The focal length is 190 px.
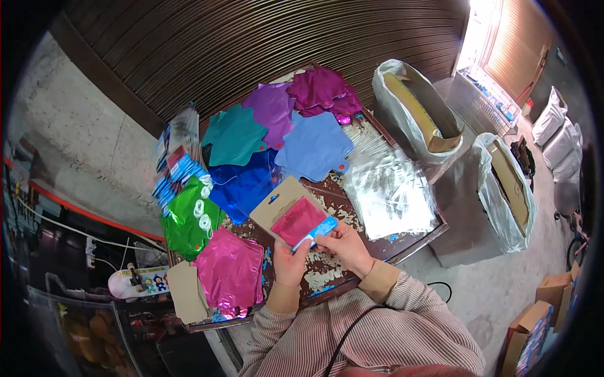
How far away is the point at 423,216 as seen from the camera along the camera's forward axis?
0.426m

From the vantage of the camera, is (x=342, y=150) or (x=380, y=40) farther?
(x=380, y=40)

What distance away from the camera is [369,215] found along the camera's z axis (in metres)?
0.466

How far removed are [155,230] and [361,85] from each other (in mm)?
1514

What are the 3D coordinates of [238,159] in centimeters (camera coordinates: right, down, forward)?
(-19.7, -9.4, 61.6)

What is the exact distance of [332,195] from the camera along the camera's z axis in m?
0.521

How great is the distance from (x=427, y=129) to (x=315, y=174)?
0.509m

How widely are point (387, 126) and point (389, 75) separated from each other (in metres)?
0.255

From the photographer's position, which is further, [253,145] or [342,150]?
[253,145]

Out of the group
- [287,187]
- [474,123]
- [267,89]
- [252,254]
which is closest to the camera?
[287,187]

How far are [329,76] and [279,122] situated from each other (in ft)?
0.955

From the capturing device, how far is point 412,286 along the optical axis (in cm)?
31.0

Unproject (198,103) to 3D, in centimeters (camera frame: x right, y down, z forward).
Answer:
(-46.9, -39.9, 77.1)

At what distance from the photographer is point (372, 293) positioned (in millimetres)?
364

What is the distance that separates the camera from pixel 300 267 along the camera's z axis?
0.371m

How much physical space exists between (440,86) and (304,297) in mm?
2163

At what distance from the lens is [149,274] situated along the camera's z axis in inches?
32.11

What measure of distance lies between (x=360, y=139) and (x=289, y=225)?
1.142ft

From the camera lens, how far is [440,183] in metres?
0.692

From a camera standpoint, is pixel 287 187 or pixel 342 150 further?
pixel 342 150

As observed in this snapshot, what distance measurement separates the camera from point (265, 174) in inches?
22.79

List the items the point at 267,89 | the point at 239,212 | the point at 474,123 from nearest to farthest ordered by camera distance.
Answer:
the point at 239,212 → the point at 267,89 → the point at 474,123

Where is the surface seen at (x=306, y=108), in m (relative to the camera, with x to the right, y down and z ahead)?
(0.029, -0.279, 0.643)
